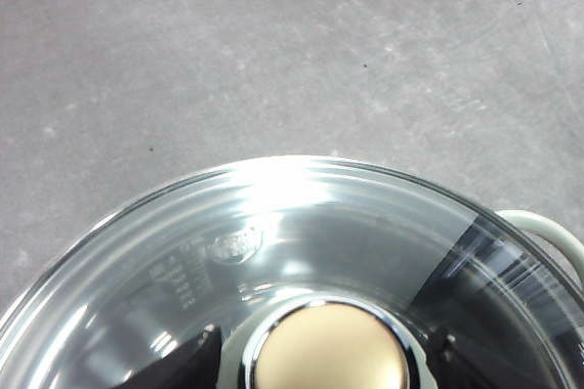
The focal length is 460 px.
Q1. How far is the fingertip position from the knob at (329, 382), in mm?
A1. 19 mm

